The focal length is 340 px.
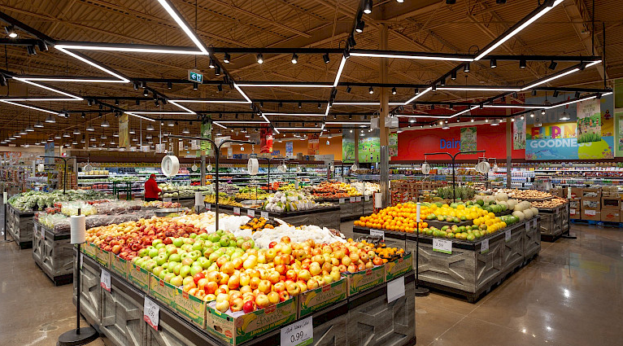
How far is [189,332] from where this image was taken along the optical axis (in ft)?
7.33

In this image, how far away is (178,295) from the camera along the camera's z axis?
2391 mm

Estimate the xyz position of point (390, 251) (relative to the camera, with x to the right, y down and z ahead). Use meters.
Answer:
(0.76, 0.74, 3.25)

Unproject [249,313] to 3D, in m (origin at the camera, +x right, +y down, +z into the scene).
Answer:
(-0.35, 0.80, 2.00)

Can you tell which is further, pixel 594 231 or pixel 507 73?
pixel 507 73

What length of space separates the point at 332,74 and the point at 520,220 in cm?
1025

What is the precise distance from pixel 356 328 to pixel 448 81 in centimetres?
1502

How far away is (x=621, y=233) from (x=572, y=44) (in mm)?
5839

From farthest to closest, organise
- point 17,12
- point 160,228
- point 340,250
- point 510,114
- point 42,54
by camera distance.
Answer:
point 510,114 → point 42,54 → point 17,12 → point 160,228 → point 340,250

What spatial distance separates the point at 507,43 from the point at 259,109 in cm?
849

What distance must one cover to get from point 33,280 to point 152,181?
4608 mm

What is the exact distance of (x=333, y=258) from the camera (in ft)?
9.44

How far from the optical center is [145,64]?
13.4m

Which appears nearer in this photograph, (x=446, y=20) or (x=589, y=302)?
(x=589, y=302)

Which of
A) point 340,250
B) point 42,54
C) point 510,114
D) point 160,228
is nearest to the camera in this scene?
point 340,250

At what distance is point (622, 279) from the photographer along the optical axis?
17.4 feet

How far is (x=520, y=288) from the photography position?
16.5 feet

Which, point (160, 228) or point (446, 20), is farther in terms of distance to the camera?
point (446, 20)

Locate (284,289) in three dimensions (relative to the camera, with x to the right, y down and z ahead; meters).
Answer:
(-0.17, 0.76, 2.30)

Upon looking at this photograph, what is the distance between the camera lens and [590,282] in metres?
5.20

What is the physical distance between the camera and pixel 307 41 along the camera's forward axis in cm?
1026

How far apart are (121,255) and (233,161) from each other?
507 inches

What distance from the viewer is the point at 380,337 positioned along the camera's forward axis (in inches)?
115
